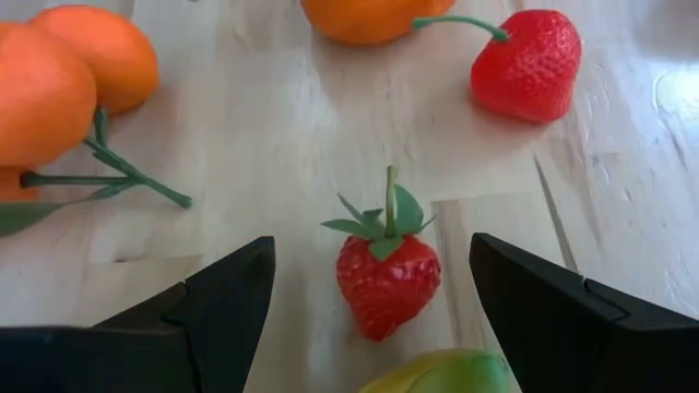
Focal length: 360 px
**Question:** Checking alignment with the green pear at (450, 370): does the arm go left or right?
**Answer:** right

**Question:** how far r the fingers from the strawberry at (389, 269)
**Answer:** 0.8 centimeters

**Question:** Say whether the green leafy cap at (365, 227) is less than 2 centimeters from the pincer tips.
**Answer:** yes

